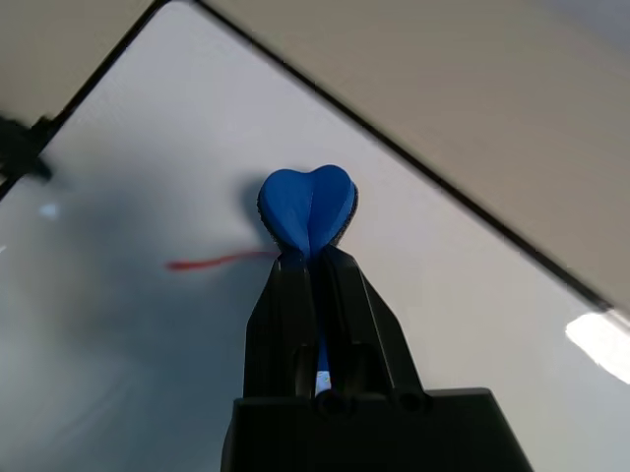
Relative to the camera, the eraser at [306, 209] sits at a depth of 13.4cm.
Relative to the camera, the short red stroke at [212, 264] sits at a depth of 17.9cm.
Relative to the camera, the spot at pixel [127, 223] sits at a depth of 18.4cm.
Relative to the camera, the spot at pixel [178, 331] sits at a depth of 17.3cm.
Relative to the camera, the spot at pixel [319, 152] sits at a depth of 19.0cm.
